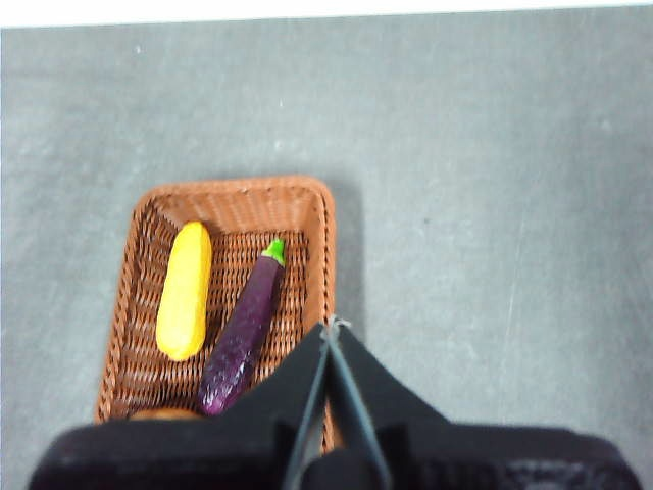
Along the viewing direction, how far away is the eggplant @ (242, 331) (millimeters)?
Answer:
I'd estimate 397 millimeters.
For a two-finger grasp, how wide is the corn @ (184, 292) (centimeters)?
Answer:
Approximately 4.0 centimeters.
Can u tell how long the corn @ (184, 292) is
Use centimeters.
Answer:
About 13.1 centimeters, I think.
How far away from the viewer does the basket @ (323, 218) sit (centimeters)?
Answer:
Close to 41.0 centimeters.
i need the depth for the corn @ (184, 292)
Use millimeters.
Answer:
Maybe 412 millimeters.
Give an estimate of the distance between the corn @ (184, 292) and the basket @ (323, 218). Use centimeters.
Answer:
Around 14.1 centimeters.
